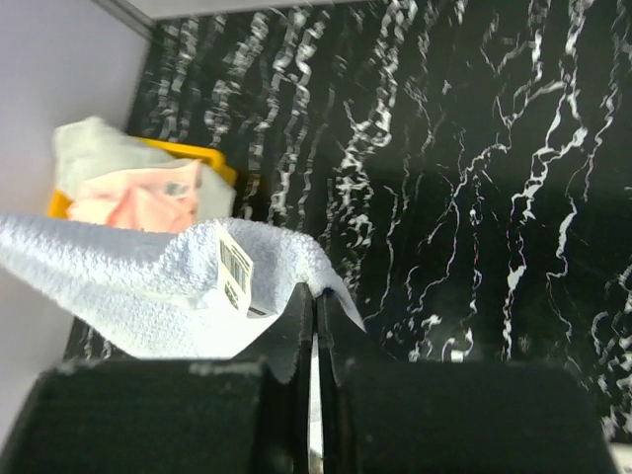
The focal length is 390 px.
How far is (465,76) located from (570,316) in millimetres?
297

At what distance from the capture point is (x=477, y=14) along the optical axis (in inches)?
18.56

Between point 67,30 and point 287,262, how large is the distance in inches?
30.12

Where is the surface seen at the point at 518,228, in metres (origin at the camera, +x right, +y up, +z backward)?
(0.216, 0.014, -0.418)

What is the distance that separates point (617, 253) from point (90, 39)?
874 millimetres

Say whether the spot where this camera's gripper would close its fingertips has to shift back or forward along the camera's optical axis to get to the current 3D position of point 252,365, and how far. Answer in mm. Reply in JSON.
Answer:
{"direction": "back", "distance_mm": 114}

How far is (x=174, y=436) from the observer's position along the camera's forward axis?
3.0 cm

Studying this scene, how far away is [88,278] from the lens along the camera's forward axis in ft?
0.685

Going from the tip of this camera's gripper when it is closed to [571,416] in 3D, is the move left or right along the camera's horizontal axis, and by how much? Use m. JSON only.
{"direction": "right", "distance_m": 0.022}

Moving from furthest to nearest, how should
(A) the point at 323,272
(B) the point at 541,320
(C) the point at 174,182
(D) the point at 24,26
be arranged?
(D) the point at 24,26
(C) the point at 174,182
(B) the point at 541,320
(A) the point at 323,272

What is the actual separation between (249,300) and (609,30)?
48.0cm

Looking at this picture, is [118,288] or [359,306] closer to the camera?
[118,288]

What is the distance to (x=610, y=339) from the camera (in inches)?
14.55

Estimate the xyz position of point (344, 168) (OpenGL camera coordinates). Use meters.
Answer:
(0.033, 0.098, -0.523)

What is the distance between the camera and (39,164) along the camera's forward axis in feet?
2.235

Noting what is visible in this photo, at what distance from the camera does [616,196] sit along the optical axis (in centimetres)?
38.3

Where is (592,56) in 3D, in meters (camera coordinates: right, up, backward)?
(0.292, 0.198, -0.410)

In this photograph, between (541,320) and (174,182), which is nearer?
(541,320)

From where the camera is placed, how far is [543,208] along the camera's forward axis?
1.346 ft

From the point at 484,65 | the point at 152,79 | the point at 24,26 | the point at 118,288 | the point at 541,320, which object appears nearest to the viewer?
the point at 118,288

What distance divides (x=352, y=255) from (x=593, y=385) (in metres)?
0.286

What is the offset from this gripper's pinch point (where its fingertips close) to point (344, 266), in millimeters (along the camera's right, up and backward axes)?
(33, -13, -354)

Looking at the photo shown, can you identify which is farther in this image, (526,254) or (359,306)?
(359,306)

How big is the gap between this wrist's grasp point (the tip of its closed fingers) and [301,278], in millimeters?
8

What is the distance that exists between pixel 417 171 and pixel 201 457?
47.8cm

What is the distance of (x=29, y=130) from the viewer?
0.656m

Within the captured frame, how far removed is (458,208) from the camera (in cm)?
45.0
